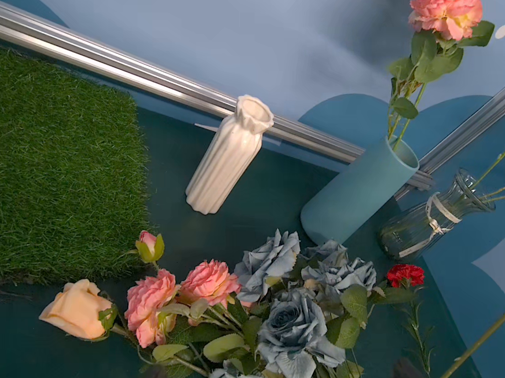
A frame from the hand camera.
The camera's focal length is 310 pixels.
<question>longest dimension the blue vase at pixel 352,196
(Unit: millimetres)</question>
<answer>216 mm.</answer>
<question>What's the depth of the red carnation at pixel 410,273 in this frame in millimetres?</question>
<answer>587 mm.</answer>
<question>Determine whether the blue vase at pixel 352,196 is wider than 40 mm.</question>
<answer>Yes.</answer>
